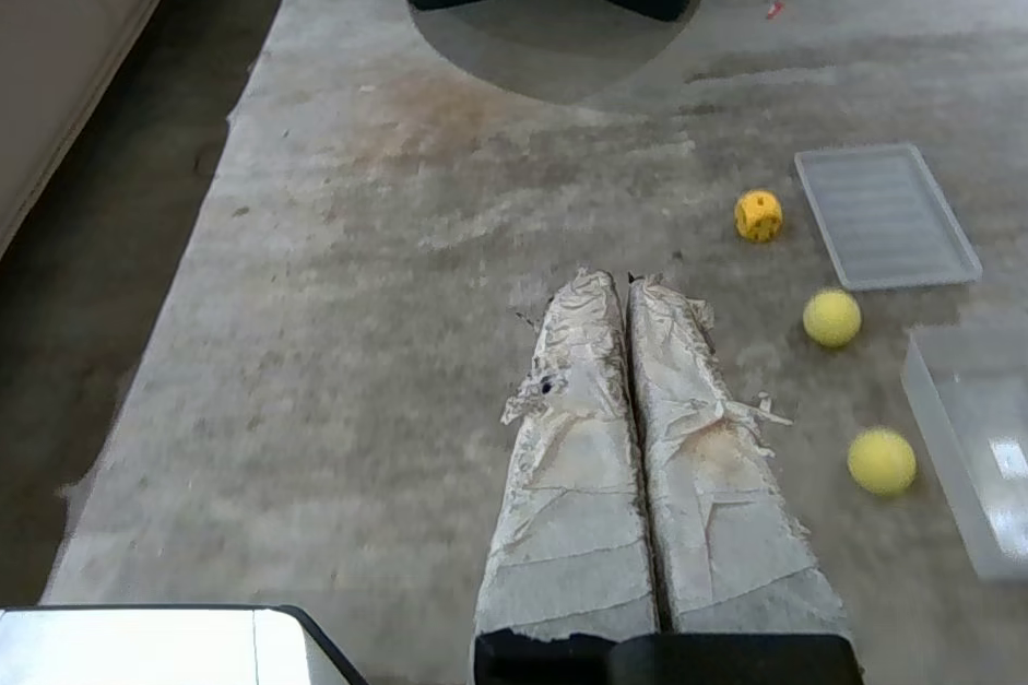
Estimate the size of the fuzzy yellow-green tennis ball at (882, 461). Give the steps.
Real span ~ 6.9 cm
Edges: (882, 428), (882, 495)
Apparent span = 495 - 428 = 67 px
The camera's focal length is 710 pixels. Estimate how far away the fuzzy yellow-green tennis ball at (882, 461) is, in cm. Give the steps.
Distance from the camera = focal length * real span / apparent span = 710 * 6.9 / 67 = 73.1 cm
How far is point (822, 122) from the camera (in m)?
1.128
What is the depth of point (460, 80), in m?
1.278
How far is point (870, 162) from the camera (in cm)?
105.9
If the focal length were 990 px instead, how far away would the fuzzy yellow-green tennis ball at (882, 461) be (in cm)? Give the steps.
Distance from the camera = focal length * real span / apparent span = 990 * 6.9 / 67 = 102.0 cm
